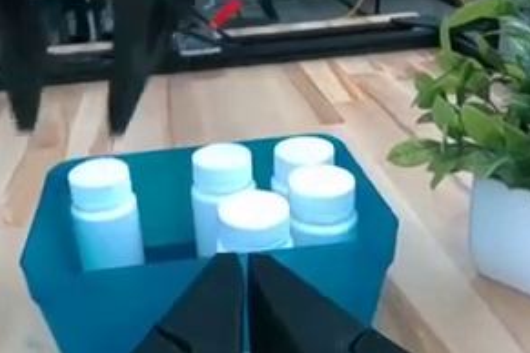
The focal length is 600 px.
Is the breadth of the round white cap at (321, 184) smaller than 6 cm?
Yes

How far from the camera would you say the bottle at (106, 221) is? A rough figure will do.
About 35 cm

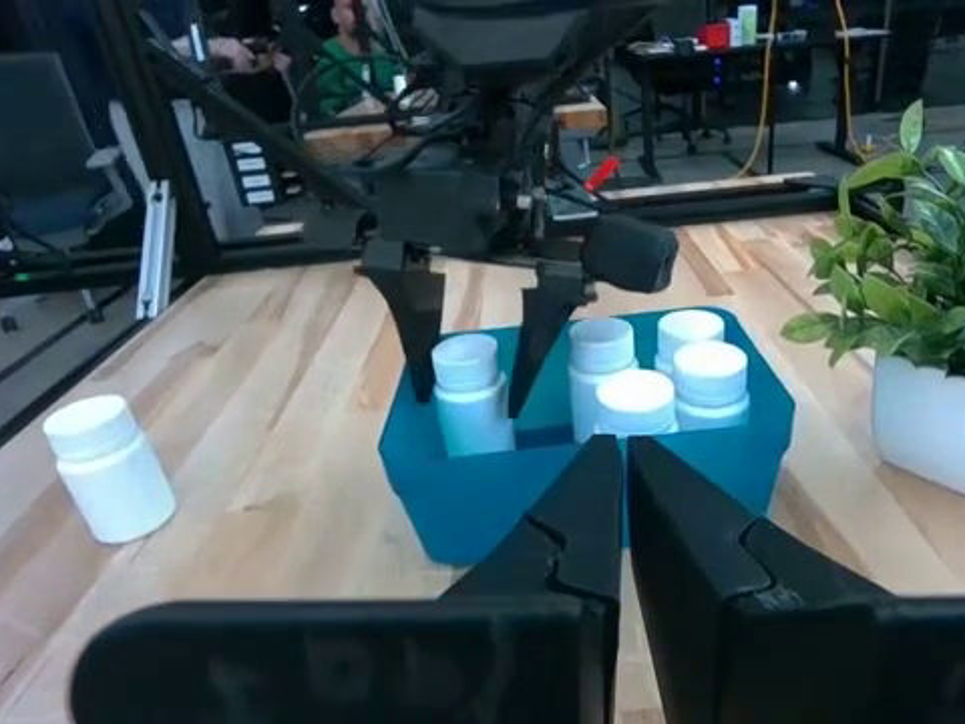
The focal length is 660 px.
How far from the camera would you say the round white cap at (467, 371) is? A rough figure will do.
About 35 cm

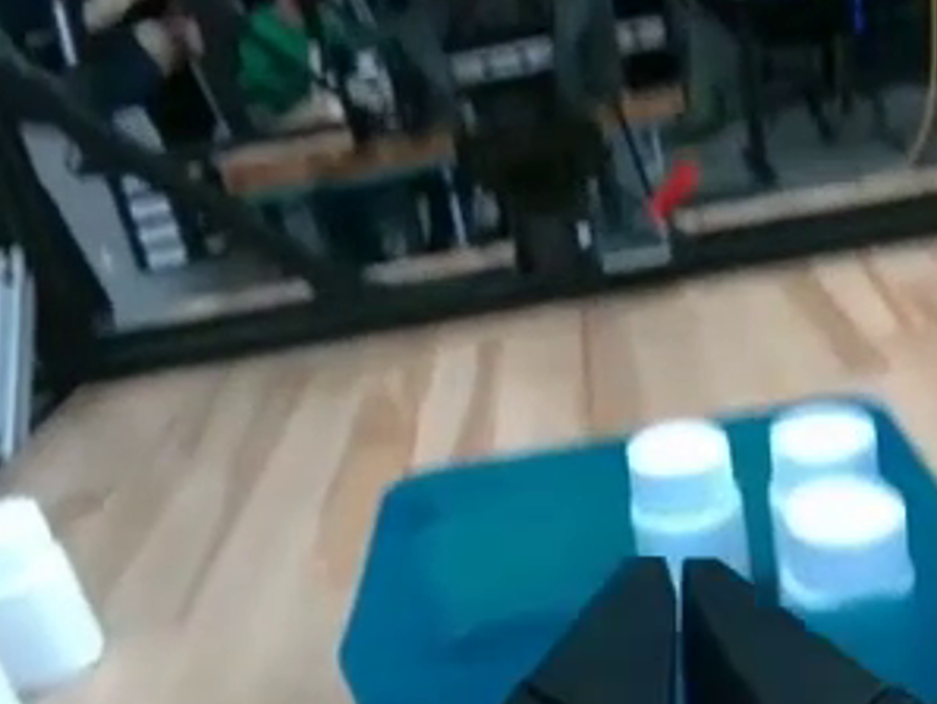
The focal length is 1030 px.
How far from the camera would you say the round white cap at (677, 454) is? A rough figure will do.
About 36 cm

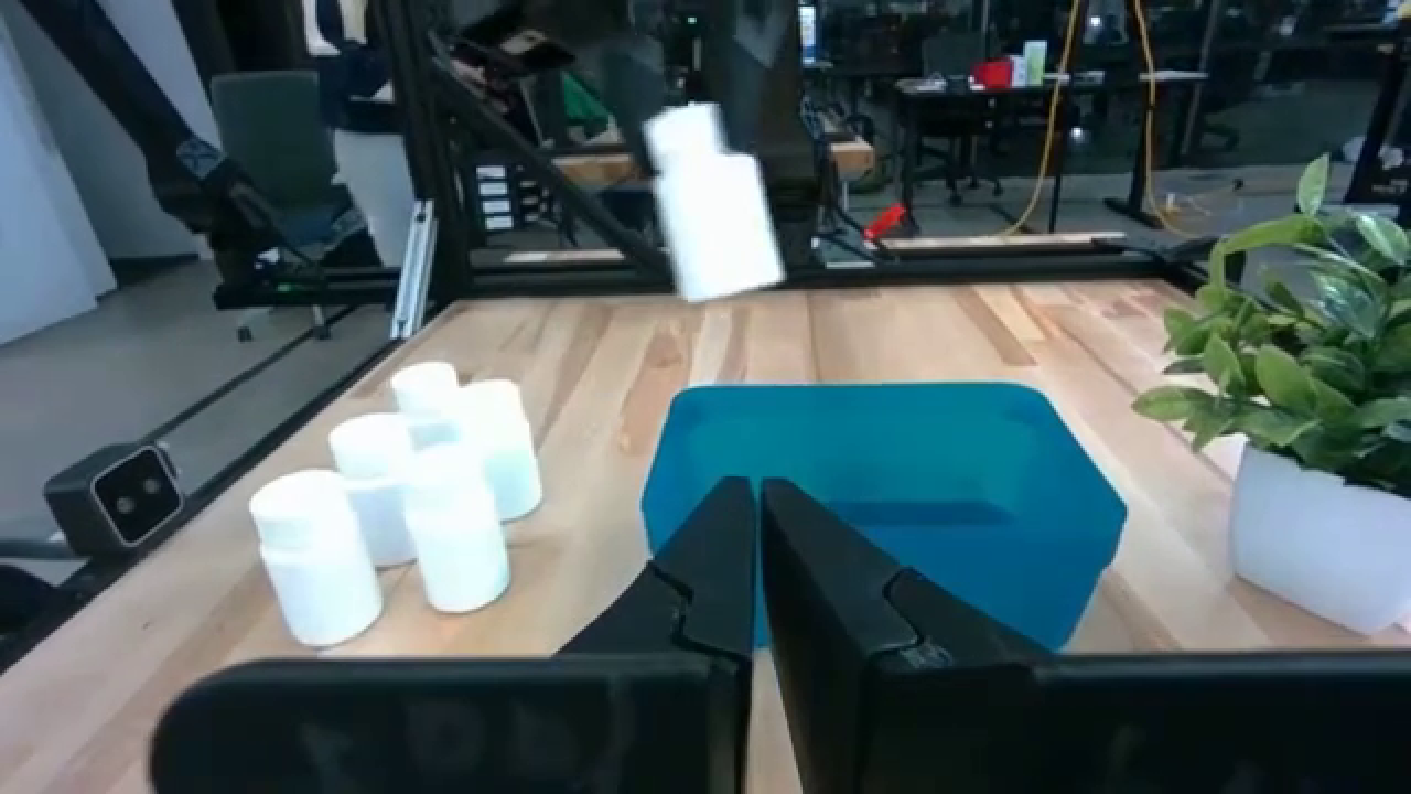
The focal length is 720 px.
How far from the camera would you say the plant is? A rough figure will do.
About 25 cm

